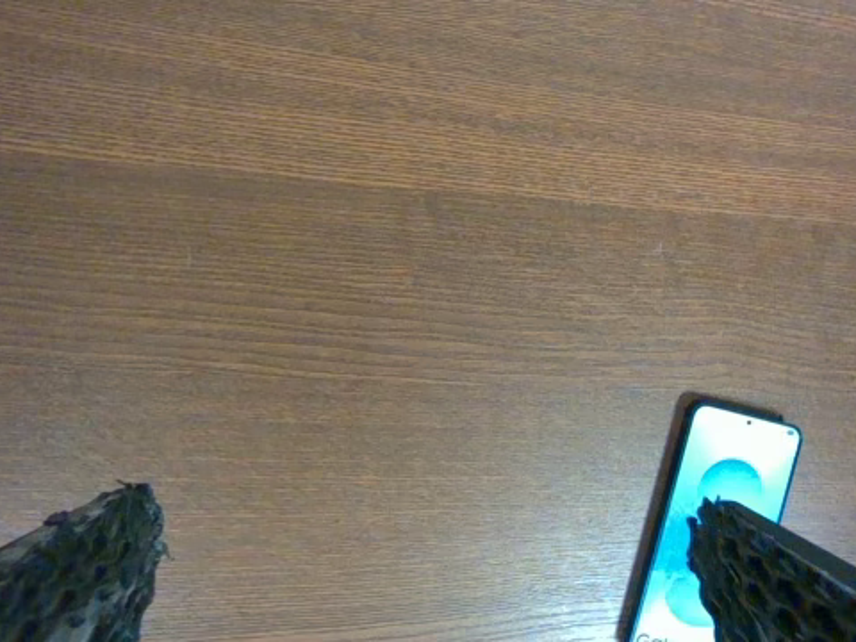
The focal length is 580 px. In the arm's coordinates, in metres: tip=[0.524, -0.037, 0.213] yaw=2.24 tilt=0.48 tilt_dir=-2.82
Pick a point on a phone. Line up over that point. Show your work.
Phone: pixel (740, 446)
Spot straight below the gripper: (363, 382)
Offset right in the picture ≈ 0.224 m
Offset up in the picture ≈ -0.039 m
Picture right, in the arm's axes = (cos(yaw), sin(yaw)) = (cos(2.24), sin(2.24)) = (-0.620, 0.784)
Picture up, in the arm's axes = (-sin(yaw), cos(yaw)) = (-0.784, -0.620)
Move = offset right × picture right + offset up × picture up = 0.224 × (-0.620, 0.784) + (-0.039) × (-0.784, -0.620) = (-0.108, 0.200) m
Goal = tip + move = (0.524, -0.037) + (-0.108, 0.200) = (0.416, 0.163) m
Length of the move = √((-0.108)² + 0.200²) = 0.227 m
Already lined up (within 0.02 m)? 0.227 ≥ 0.02, so no
